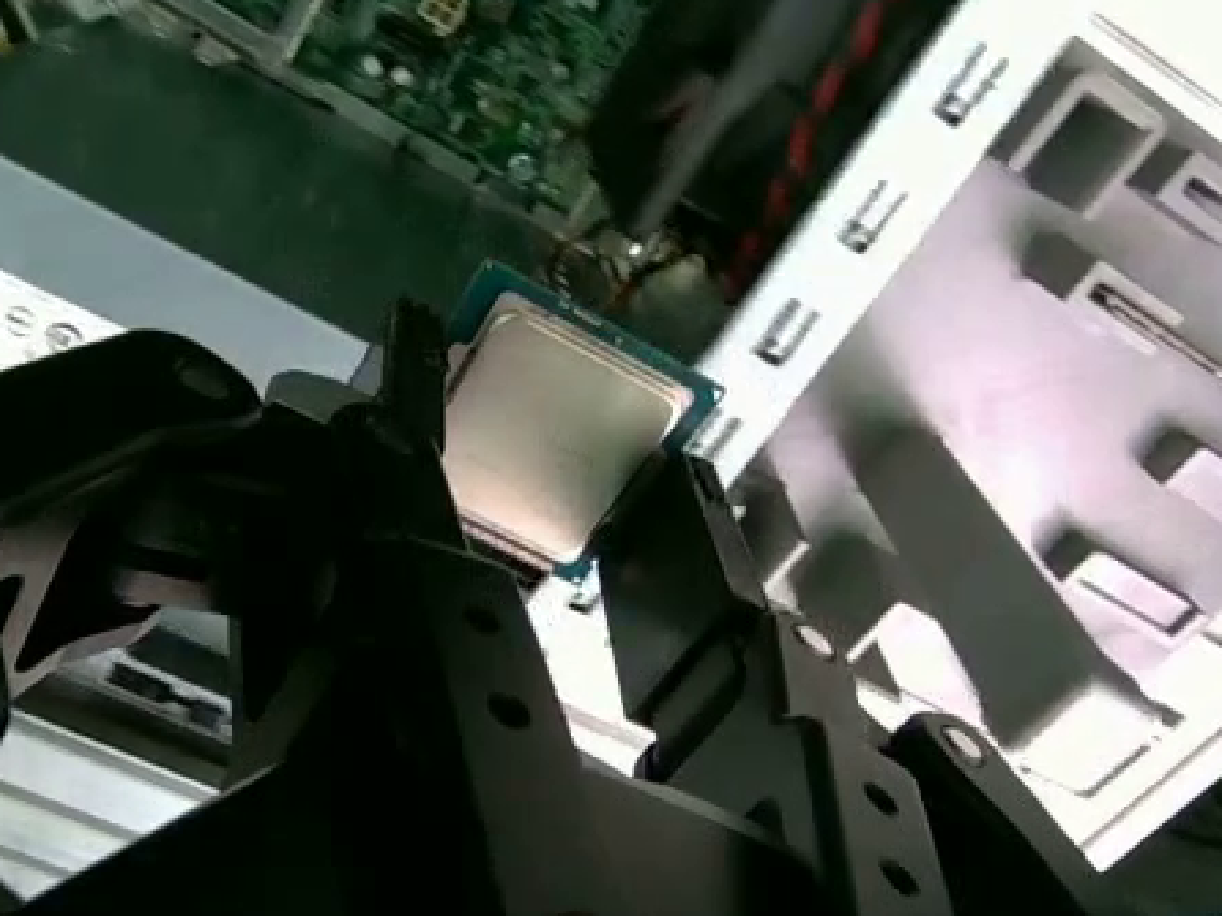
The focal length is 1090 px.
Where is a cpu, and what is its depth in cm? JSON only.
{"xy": [553, 430], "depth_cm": 14.8}
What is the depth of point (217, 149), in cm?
24.1
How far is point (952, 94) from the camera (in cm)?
15.7
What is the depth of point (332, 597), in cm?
9.7
